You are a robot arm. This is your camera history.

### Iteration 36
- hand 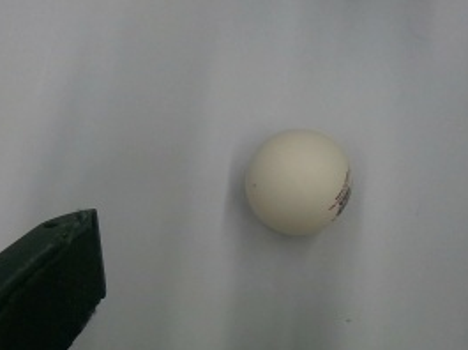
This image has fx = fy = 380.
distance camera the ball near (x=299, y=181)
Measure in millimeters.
133 millimeters.

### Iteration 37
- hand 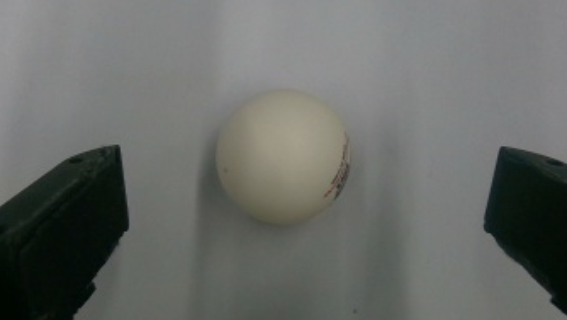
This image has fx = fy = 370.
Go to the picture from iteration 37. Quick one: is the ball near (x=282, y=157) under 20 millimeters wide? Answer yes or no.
No.
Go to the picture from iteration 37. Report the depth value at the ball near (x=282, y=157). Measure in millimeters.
98 millimeters.
